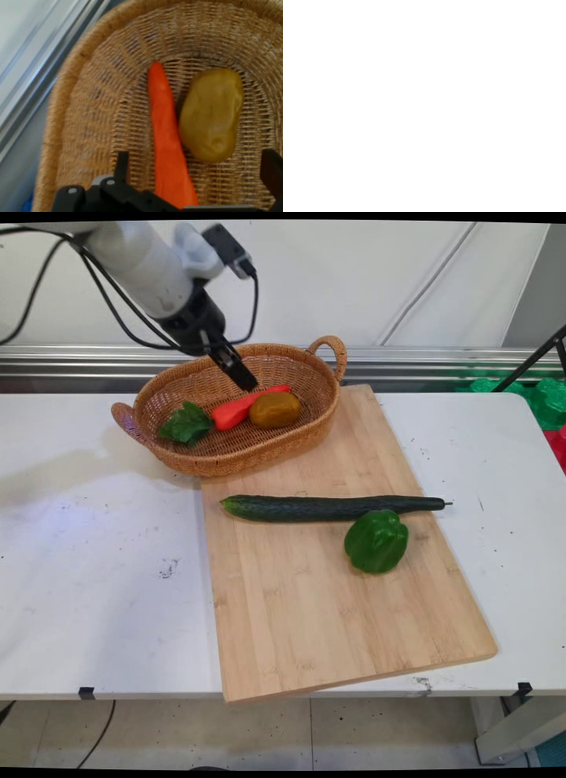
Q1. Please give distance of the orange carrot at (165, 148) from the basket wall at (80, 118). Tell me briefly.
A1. About 9.8cm, straight-line.

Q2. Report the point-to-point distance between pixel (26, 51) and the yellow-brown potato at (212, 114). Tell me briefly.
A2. About 29.7cm.

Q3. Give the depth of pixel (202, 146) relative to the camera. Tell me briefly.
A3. Close to 27.3cm.

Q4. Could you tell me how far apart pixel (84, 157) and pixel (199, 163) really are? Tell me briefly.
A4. Best guess: 12.2cm.

